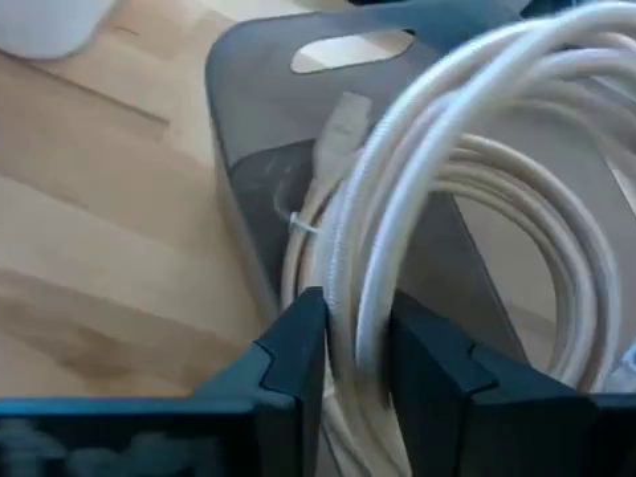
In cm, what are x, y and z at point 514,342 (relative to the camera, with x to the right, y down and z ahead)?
(10.1, 5.3, 22.1)

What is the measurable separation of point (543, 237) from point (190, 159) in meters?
0.162

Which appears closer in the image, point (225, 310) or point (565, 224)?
point (565, 224)

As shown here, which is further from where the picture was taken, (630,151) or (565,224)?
(565,224)

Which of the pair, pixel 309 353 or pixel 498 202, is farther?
pixel 498 202

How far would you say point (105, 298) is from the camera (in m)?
0.188

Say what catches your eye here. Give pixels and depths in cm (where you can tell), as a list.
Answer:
- beige coil (521,199): 14.0 cm
- grey bin (297,147)

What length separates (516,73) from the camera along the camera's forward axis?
9.2 cm

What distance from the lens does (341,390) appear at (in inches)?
3.88

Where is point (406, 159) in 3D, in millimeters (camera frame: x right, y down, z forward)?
(19, -17, 96)

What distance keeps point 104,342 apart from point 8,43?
14.8 centimetres

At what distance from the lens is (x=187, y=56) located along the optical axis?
0.232m

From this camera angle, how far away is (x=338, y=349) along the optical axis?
9.6 centimetres

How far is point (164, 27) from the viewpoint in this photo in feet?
0.767

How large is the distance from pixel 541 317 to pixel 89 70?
26.7 cm

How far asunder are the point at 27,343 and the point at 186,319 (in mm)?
63

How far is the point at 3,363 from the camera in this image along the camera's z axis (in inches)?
6.75

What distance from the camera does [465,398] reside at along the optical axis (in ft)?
0.208
